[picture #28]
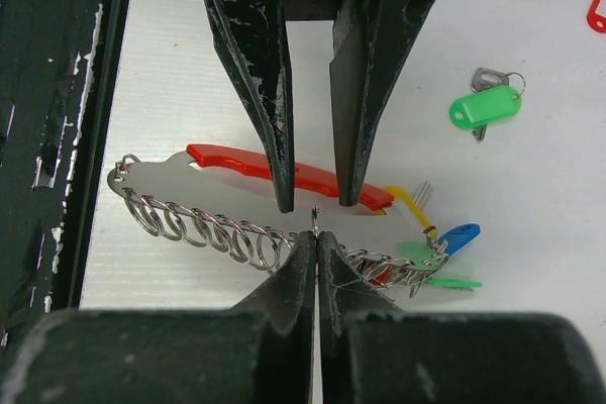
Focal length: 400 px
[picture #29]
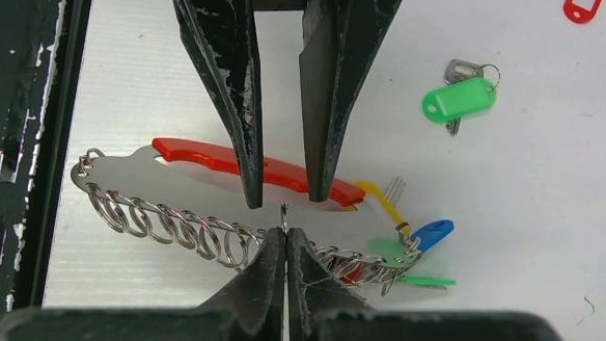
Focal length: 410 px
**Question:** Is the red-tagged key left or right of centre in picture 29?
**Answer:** Right.

